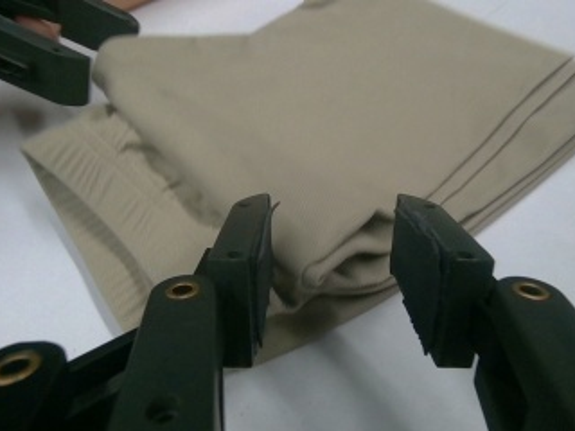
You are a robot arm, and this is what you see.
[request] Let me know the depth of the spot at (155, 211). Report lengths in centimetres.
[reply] 16.3cm
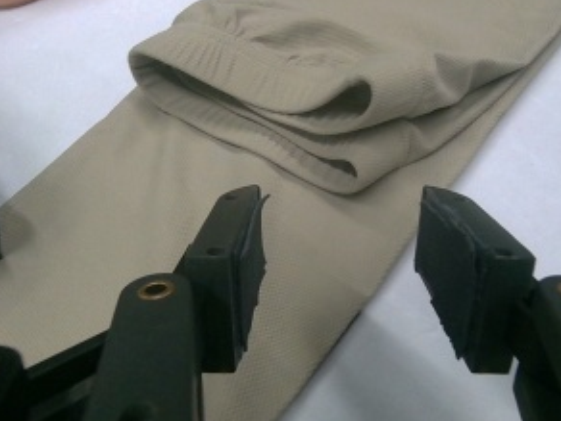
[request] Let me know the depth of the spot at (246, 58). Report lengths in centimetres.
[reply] 17.6cm
